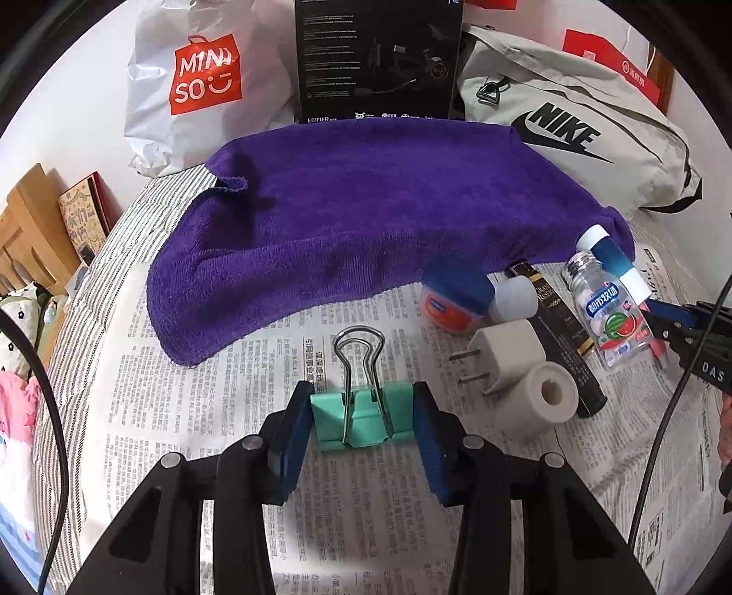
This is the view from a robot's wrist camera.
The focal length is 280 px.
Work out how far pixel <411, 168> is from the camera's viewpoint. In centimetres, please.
24.4
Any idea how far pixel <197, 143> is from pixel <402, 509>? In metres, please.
0.391
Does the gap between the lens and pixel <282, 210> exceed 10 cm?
Yes
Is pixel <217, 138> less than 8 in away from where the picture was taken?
No
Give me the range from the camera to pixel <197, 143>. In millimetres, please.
247
